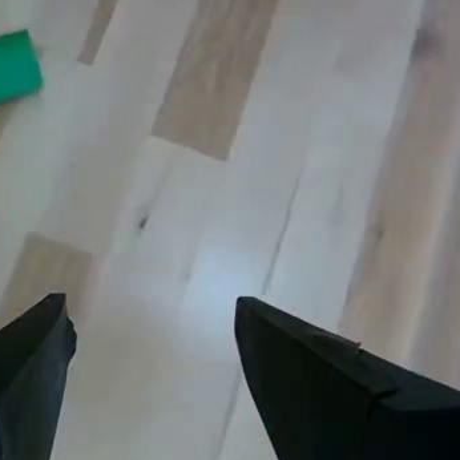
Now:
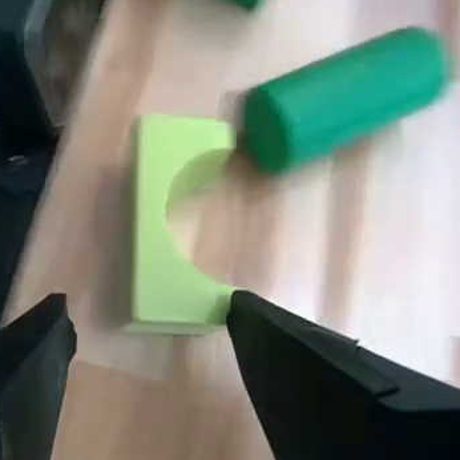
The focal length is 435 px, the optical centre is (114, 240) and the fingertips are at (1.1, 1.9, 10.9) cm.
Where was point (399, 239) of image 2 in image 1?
[16, 167]
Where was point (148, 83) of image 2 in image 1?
out of view
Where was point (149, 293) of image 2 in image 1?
out of view
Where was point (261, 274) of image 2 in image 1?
out of view
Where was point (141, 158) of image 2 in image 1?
out of view
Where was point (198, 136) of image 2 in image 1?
out of view
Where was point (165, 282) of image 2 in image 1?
out of view
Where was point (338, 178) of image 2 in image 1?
out of view
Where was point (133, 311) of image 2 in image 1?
out of view
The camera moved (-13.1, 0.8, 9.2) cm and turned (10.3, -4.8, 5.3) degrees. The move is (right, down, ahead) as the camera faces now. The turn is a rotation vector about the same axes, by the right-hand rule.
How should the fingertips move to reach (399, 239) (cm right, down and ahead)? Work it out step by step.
In image 1: (16, 167)
Lens distortion: small
Corrected for the turn = (16, 167) rotated by (-10.3, 4.8, -5.3) degrees = (52, 254)
Shift in x = 52 - 399 = -347 px
Pixels from centre = 52 - 114 = -62 px
Depth = (focal length * move right - pixels from centre * move ahead) / shift = (435 * (-13.1) - (-62) * 9.2) / (-347) = (-5698.5 - (-570.4)) / (-347) = -5128.1 / (-347) = 14.8 cm
Right of the camera = (x - centre x) * depth / focal length = (399 - 114) * 14.8 / 435 = 9.7 cm
Down from the camera = (y - centre y) * depth / focal length = (239 - 240) * 14.8 / 435 = 0.0 cm
Offset = (right, down, depth) - fingertips = (9.7, 0.0, 14.8) - (1.1, 1.9, 10.9) = (8.6, -1.9, 3.9) cm
Between the fingers? no
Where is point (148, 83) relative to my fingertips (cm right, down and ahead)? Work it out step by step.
In image 1: out of view, so can't triangulate
Depth by eye ~ 16.6 cm
Right of the camera = (x - centre x) * depth / focal length = (148 - 114) * 16.6 / 435 = 1.3 cm
Down from the camera = (y - centre y) * depth / focal length = (83 - 240) * 16.6 / 435 = -6.0 cm
Offset = (right, down, depth) - fingertips = (1.3, -6.0, 16.6) - (1.1, 1.9, 10.9) = (0.2, -7.9, 5.7) cm
Between the fingers? no
